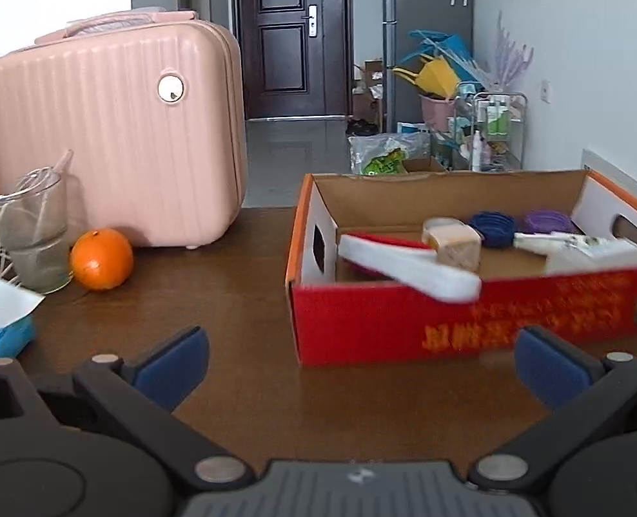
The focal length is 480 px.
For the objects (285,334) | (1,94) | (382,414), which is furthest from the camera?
(1,94)

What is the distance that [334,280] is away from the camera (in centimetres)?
44.3

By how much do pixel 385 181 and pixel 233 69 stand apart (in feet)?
0.671

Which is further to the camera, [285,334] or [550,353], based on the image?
[285,334]

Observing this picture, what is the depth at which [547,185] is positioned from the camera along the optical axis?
1.644 feet

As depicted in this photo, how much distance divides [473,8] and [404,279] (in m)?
2.921

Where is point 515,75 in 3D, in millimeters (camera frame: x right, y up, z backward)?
(907, 843, -1988)

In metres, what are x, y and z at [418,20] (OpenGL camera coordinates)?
(0.604, 1.470, -2.681)

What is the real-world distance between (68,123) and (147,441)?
463 mm

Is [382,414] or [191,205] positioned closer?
[382,414]

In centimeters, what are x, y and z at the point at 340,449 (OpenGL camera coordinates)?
(1.1, -11.5, -27.4)

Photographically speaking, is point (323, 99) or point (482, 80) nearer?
point (482, 80)

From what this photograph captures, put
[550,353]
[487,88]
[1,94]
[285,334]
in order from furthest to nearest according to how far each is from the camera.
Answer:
1. [487,88]
2. [1,94]
3. [285,334]
4. [550,353]

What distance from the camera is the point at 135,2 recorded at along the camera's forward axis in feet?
7.659

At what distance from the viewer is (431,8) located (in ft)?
8.653

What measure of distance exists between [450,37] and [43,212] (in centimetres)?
242.2

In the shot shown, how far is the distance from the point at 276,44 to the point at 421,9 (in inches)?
82.64

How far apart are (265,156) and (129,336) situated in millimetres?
3340

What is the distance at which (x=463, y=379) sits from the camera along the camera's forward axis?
31.8 centimetres

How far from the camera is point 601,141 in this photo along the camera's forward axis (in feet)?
4.212

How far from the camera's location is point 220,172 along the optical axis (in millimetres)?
469

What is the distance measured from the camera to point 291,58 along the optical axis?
14.548 feet

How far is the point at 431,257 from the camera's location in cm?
35.3
